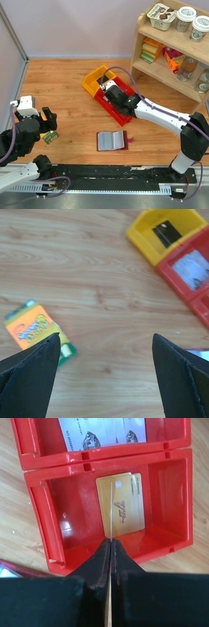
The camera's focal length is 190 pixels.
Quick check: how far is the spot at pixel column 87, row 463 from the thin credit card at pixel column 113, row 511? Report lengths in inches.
4.4 inches
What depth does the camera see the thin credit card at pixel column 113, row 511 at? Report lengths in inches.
Its depth is about 10.6 inches.
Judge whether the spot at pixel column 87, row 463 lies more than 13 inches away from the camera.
no
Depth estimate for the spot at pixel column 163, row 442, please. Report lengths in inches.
About 7.5 inches.
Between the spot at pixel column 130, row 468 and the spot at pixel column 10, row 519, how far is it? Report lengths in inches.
About 6.7 inches.
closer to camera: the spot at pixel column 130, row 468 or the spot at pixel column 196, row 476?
The closer one is the spot at pixel column 130, row 468.
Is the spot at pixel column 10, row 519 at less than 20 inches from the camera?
yes
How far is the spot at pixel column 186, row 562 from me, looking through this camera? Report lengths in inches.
Depth: 13.8 inches.
